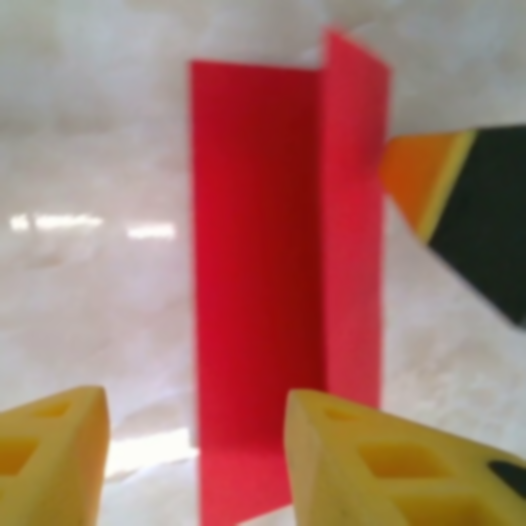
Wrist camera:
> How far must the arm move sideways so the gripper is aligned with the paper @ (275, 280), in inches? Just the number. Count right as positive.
1.3
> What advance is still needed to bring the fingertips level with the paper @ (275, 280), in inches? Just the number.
4.0
